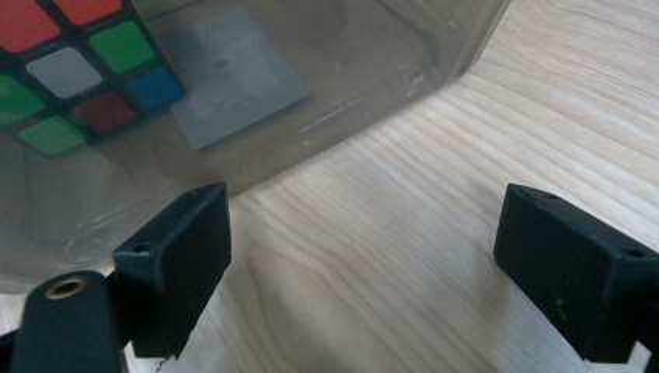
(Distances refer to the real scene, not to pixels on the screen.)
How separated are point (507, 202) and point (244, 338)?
0.260 feet

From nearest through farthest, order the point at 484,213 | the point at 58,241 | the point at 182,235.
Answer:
the point at 182,235 → the point at 58,241 → the point at 484,213

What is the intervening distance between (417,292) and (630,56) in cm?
13.9

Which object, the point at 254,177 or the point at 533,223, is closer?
the point at 533,223

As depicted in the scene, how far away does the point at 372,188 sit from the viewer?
4.57 inches

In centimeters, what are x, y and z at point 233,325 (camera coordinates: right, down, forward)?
(-2.7, 4.0, 9.6)

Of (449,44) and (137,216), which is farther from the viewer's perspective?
(449,44)

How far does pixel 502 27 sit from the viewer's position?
15.4 cm

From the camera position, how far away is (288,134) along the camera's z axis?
113 millimetres

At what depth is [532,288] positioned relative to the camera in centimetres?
7.7

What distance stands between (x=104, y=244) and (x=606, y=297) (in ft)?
0.402

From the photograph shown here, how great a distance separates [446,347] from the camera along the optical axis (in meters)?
0.091

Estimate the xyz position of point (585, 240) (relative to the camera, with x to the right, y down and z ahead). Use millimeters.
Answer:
(49, 10, 64)

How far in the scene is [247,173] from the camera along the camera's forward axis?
0.340ft

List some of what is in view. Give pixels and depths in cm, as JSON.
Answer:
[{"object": "table", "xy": [404, 257], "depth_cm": 10.4}]

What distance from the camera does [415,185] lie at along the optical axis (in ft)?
0.380

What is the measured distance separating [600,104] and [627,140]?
0.018 metres

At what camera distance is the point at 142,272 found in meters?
0.062
